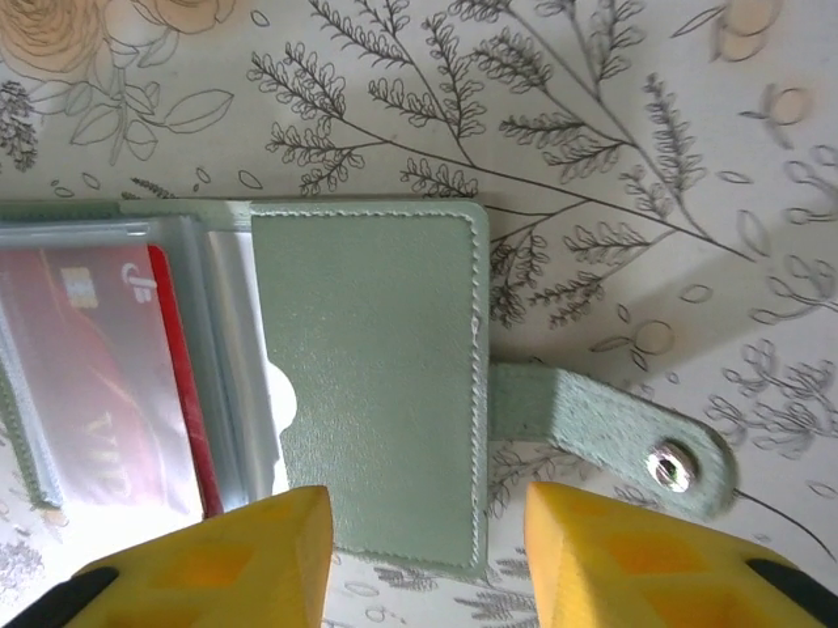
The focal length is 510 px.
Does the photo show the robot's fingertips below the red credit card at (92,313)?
Yes.

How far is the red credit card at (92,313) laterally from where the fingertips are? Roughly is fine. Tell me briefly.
Probably 9 cm to the left.

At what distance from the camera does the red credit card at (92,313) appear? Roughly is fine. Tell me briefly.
Approximately 14 cm.

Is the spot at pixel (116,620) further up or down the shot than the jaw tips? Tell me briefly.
In the shot, the spot at pixel (116,620) appears further down.

